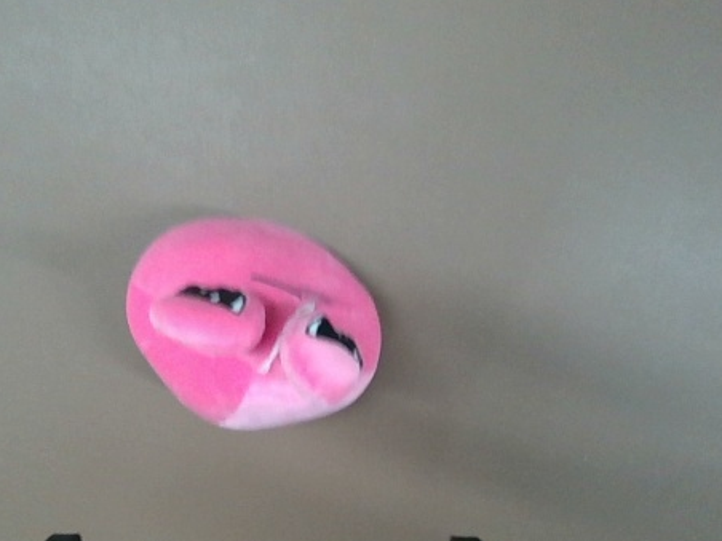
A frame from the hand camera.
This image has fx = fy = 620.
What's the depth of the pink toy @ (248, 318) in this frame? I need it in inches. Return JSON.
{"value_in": 13.0}
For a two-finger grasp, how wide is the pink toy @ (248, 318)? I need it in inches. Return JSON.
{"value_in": 7.0}
